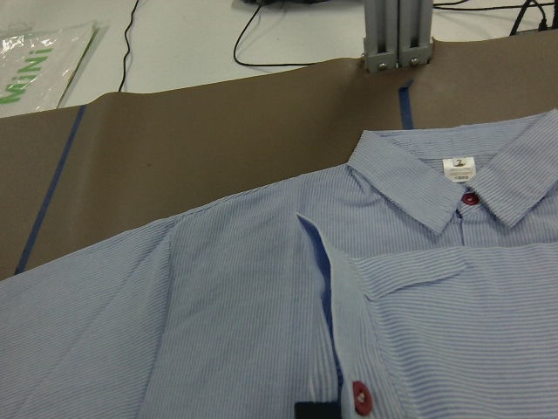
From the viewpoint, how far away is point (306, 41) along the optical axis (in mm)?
661

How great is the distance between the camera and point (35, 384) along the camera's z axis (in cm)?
34.1

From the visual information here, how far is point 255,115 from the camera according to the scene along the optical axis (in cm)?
44.8

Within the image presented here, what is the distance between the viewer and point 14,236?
0.439 meters

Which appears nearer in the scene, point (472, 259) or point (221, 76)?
point (472, 259)

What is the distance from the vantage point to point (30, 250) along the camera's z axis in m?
0.423

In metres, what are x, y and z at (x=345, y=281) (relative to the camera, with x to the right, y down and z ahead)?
(0.050, 0.056, 0.306)

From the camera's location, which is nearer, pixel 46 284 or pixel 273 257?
pixel 273 257

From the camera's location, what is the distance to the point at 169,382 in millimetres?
314

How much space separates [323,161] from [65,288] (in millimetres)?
276

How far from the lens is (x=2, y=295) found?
0.399 meters

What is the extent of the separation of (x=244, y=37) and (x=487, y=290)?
585 mm

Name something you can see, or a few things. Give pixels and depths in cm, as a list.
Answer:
- white collar label (459, 166): 35.5 cm

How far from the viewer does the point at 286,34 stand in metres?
0.682

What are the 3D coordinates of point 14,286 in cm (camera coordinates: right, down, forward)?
(-26.5, 7.8, 40.0)

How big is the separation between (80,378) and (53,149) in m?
0.295

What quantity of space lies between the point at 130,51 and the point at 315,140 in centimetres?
52.8

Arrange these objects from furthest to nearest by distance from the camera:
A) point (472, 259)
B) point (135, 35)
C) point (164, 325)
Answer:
point (135, 35)
point (164, 325)
point (472, 259)
